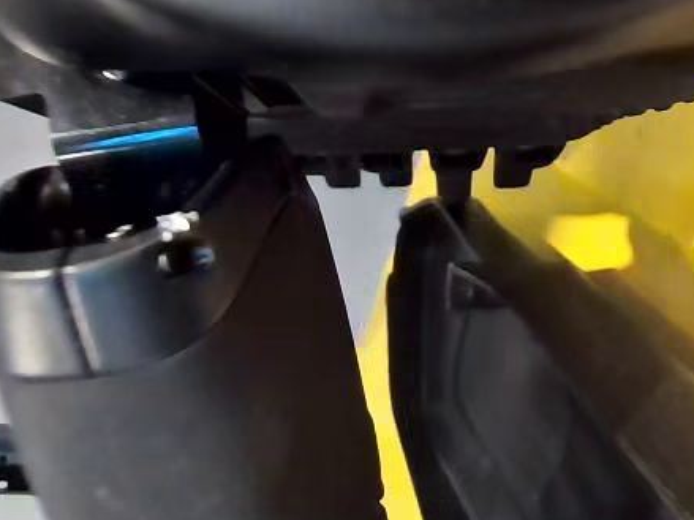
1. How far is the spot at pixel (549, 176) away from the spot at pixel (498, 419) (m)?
0.086 meters
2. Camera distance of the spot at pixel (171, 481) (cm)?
5.3 centimeters
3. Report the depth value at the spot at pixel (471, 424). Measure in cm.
13.2 centimeters
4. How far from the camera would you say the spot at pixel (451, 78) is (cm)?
5.4 centimeters
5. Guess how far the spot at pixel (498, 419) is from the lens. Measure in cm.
12.1 centimeters
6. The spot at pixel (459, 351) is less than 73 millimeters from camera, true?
No
